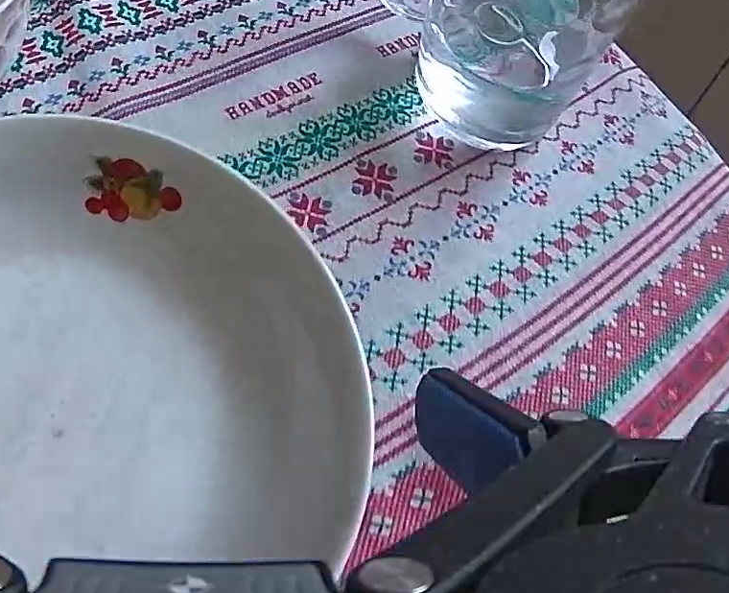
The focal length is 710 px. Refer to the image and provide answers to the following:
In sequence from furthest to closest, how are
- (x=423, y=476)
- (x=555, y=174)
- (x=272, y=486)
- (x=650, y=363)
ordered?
1. (x=555, y=174)
2. (x=650, y=363)
3. (x=423, y=476)
4. (x=272, y=486)

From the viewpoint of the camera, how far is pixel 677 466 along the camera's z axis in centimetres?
8.4

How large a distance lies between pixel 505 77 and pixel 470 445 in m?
0.155

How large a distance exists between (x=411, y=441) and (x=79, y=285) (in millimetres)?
113

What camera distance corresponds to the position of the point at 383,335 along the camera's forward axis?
8.91 inches

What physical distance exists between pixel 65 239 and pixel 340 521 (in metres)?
0.122

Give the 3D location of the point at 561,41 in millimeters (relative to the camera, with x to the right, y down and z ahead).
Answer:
(66, -77, 212)

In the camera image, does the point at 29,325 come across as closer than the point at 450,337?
Yes

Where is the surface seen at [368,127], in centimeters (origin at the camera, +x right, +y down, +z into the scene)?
(0.3, -6.2, 26.1)

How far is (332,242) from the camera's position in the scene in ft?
0.775

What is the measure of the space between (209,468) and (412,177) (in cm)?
12.4

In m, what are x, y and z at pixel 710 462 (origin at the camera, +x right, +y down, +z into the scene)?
(0.048, 0.023, 0.088)

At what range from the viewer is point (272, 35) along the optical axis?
0.273 meters

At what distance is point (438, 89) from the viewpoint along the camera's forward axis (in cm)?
25.9

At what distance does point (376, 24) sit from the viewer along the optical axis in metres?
0.288

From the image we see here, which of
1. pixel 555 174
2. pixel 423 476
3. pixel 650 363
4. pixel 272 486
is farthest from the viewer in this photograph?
pixel 555 174

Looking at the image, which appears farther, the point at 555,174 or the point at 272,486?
the point at 555,174

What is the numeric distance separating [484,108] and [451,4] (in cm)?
4.3

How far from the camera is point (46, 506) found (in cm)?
17.9

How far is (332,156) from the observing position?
25.2cm

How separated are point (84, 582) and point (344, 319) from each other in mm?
136

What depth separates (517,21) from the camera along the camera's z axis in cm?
20.9

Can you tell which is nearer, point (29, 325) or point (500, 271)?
point (29, 325)
